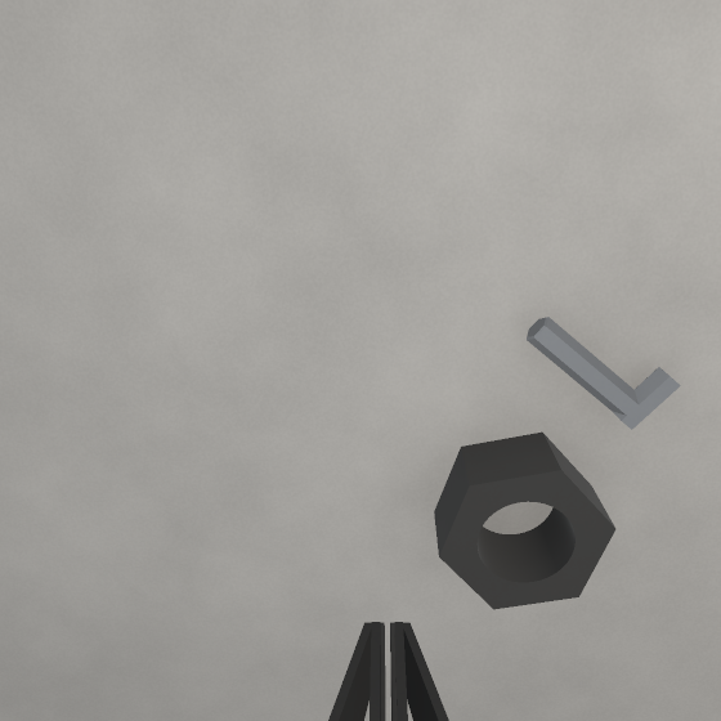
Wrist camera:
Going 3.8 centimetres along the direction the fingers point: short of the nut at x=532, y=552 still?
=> yes
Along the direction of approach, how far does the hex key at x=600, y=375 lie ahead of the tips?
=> 6 centimetres forward.
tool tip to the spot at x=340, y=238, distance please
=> roughly 9 centimetres
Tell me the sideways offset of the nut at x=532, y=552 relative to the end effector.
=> Approximately 4 centimetres to the right.
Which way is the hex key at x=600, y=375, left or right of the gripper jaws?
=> For the hex key at x=600, y=375, it's right.
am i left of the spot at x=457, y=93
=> yes
